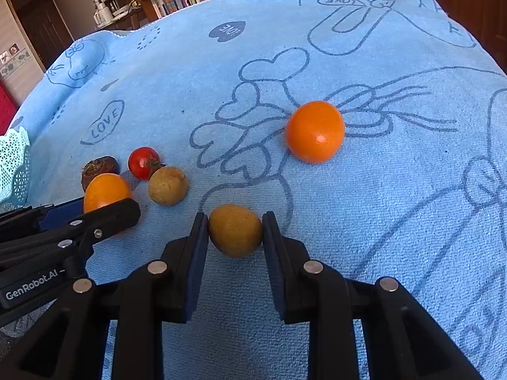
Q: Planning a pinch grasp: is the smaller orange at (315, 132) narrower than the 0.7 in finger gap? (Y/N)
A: N.
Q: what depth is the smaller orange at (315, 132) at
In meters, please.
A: 0.142 m.
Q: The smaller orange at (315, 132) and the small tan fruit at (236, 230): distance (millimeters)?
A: 73 mm.
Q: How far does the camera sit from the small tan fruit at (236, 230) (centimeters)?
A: 11.2 cm.
